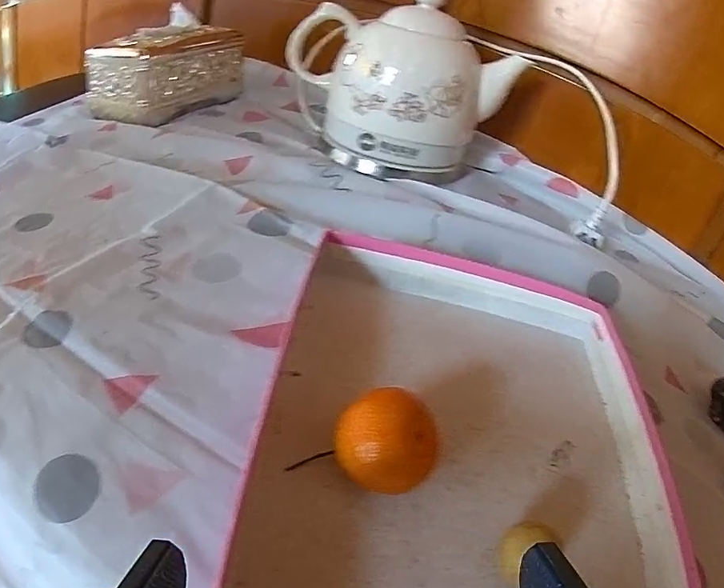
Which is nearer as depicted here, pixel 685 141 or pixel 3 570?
pixel 3 570

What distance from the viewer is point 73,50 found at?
32.79 inches

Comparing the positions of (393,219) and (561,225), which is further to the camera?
(561,225)

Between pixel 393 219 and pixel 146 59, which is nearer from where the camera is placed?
pixel 393 219

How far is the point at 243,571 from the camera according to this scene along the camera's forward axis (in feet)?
0.472

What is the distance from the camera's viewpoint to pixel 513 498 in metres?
0.193

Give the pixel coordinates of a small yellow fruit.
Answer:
(524, 542)

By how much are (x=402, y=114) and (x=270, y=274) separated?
0.215 m

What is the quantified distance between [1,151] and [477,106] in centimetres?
48.1

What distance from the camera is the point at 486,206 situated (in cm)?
40.5

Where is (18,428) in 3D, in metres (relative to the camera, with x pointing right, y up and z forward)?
(-0.150, -0.050, 0.170)

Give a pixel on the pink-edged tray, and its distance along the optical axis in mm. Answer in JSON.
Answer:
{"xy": [515, 426], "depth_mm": 227}

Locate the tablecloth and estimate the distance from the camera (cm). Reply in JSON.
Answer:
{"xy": [52, 302], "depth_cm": 23.7}

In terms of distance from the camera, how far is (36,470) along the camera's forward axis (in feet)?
0.518

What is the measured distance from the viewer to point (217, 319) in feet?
0.822

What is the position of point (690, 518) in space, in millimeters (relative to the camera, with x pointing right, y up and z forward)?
(185, -111, 207)

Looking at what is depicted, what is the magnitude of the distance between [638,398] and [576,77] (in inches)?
15.18

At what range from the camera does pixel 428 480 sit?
191mm

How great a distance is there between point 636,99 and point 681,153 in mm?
73

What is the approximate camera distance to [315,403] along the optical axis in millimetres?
214

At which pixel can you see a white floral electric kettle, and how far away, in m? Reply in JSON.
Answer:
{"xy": [404, 86], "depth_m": 0.406}

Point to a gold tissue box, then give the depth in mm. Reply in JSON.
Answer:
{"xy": [164, 70], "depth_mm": 463}
